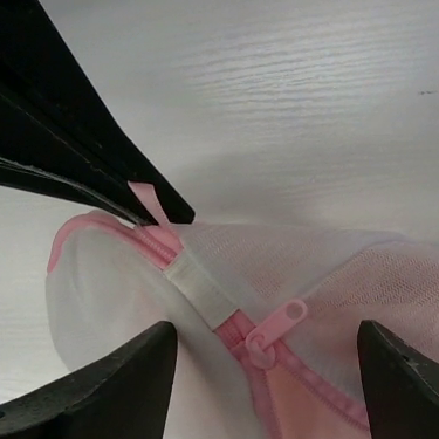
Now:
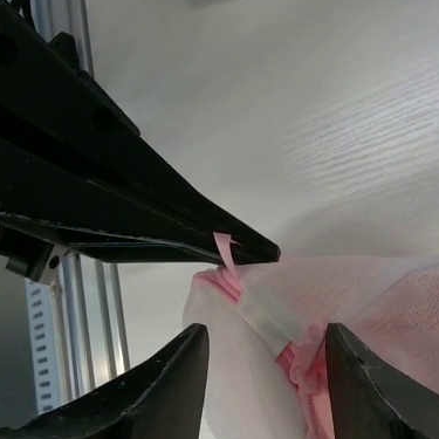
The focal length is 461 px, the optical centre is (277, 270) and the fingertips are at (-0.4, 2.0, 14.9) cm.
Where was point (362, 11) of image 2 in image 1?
out of view
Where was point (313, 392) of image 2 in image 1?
[268, 367]
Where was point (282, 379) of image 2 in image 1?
[221, 350]
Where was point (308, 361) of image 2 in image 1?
[273, 337]
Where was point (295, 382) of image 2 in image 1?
[241, 354]
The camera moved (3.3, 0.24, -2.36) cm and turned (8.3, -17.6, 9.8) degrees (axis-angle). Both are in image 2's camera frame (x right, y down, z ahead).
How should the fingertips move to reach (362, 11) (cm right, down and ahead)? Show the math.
In image 1: out of view, so can't triangulate
Depth by eye ≈ 25.6 cm
Right of the camera ≈ 4.8 cm
Down from the camera ≈ -14.6 cm
From the fingertips = (right, down, depth) - fingertips = (4.8, -14.6, 25.6) - (-0.4, 2.0, 14.9) = (5.2, -16.6, 10.7) cm
Would the fingertips close on that exact spot? no
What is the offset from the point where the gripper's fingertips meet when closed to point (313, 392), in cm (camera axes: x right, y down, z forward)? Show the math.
In image 1: (268, 367)
Lens distortion: small
Without the rotation = (268, 367) rotated by (-8.3, 17.6, -9.8) degrees = (441, 434)
Shift in x = 441 - 313 = 128 px
Pixels from centre = 441 - 277 = 164 px
Depth = (focal length * move right - pixels from centre * move ahead) / shift = (461 * 3.3 - 164 * (-2.36)) / 128 = (1521.3 - (-387.04)) / 128 = 1908.34 / 128 = 14.9 cm
Right of the camera = (x - centre x) * depth / focal length = (313 - 277) * 14.9 / 461 = 1.2 cm
Down from the camera = (y - centre y) * depth / focal length = (392 - 270) * 14.9 / 461 = 3.9 cm
From the fingertips = (right, down, depth) - fingertips = (1.2, 3.9, 14.9) - (-0.4, 2.0, 14.9) = (1.6, 1.9, 0.0) cm
Would the fingertips close on that exact spot? maybe
